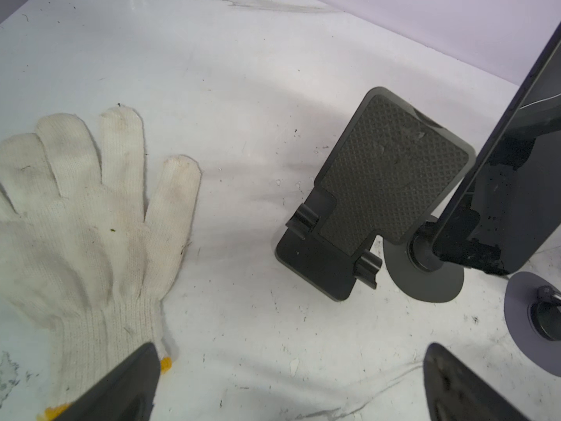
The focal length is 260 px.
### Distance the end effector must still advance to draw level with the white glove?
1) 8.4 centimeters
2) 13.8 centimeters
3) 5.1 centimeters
1

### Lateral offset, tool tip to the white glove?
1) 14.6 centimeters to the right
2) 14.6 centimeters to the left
2

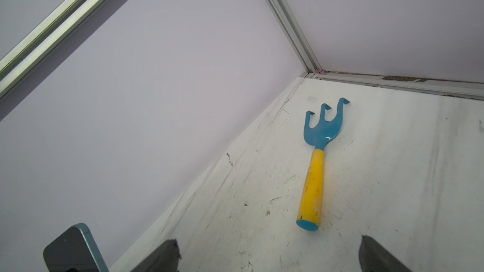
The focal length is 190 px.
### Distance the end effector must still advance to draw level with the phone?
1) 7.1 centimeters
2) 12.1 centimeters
1

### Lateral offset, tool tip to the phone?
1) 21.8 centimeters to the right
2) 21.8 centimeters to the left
2

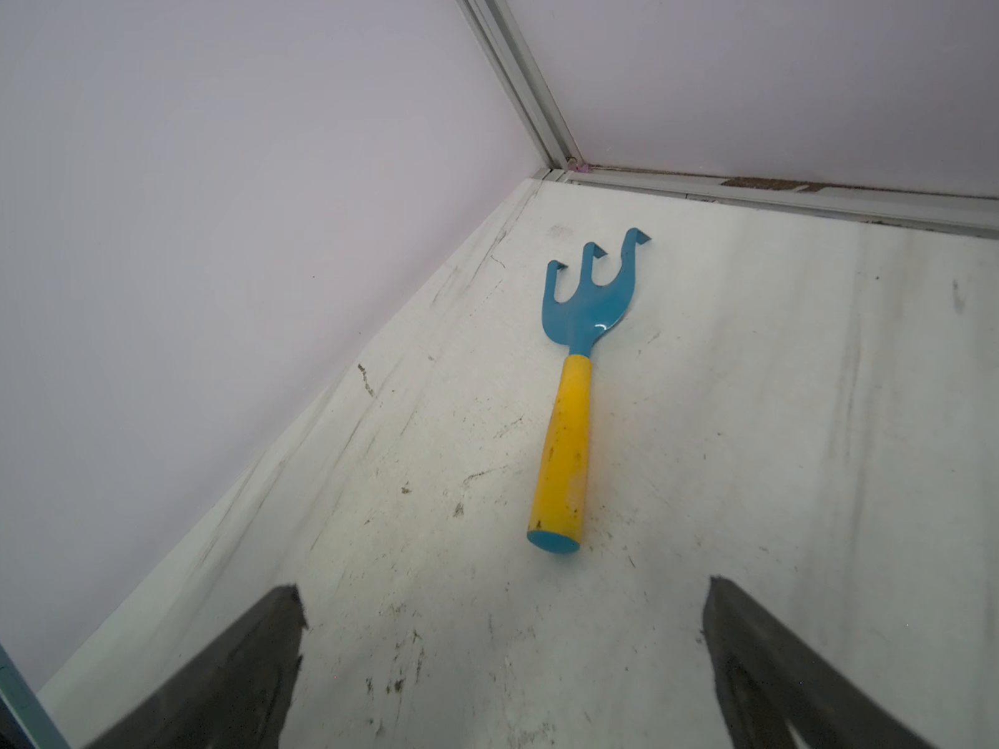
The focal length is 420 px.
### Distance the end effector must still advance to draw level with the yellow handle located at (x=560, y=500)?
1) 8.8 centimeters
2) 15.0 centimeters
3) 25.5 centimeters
1

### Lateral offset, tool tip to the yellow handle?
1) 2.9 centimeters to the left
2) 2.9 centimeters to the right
2

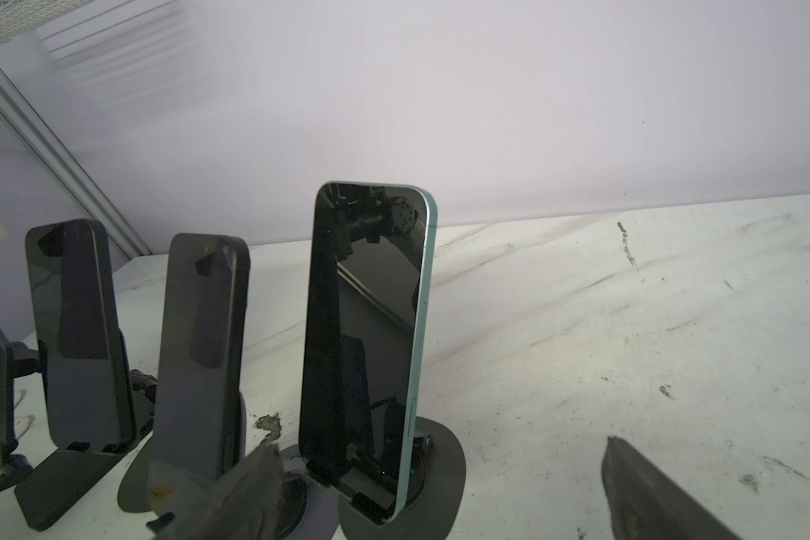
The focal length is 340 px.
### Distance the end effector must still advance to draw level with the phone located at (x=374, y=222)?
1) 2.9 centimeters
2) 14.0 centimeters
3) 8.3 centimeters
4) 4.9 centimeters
3

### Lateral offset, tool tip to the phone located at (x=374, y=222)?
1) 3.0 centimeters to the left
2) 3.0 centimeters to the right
1

